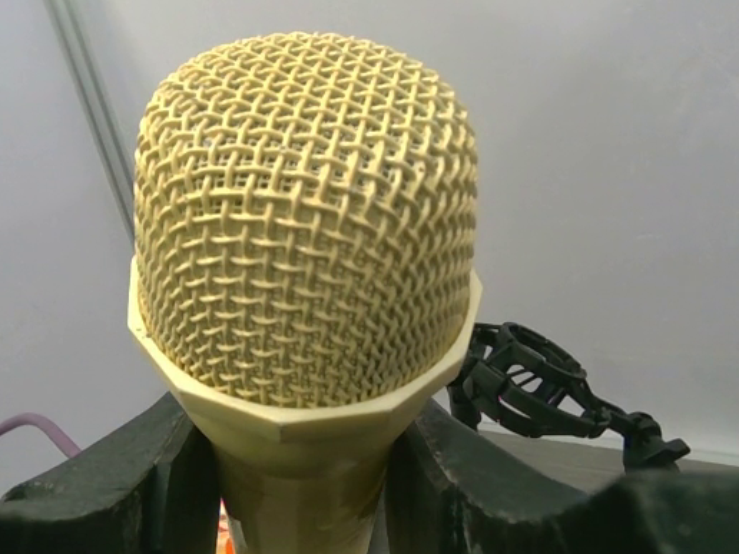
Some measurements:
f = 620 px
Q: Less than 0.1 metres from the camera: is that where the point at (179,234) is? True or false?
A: true
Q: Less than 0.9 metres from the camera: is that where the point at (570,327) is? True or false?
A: true
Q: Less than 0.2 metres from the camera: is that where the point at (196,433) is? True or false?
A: true
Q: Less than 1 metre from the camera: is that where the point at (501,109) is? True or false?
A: true
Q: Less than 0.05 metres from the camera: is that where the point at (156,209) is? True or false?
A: false
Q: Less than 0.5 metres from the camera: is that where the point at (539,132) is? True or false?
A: false
